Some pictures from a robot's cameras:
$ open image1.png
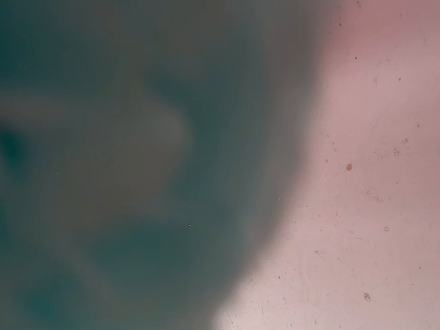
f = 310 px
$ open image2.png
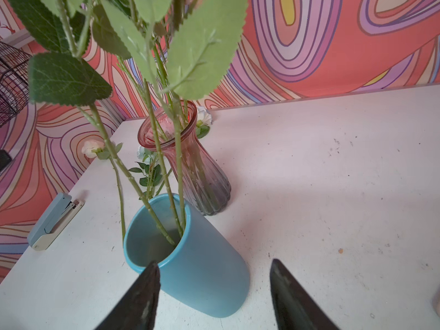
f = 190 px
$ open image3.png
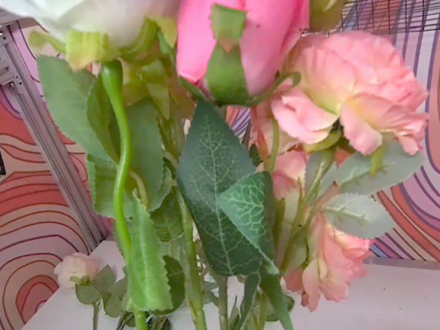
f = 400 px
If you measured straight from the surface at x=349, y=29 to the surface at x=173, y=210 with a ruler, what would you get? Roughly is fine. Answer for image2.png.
roughly 546 mm
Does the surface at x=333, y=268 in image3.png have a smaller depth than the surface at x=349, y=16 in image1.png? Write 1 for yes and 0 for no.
1
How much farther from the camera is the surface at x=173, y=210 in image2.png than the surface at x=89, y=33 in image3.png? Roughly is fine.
51 mm
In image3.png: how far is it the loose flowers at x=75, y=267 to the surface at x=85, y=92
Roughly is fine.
roughly 675 mm
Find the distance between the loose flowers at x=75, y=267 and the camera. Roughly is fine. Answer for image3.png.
roughly 768 mm
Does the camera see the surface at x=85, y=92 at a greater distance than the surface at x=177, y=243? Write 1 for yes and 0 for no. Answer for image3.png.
0
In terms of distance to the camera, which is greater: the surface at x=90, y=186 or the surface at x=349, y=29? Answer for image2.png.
the surface at x=90, y=186
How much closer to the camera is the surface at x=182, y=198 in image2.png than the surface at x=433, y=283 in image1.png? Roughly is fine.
111 mm
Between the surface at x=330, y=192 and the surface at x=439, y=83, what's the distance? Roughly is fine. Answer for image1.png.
roughly 166 mm
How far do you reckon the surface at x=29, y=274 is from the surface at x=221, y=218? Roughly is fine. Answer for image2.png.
roughly 531 mm
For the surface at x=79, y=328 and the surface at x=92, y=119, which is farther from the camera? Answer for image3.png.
the surface at x=79, y=328
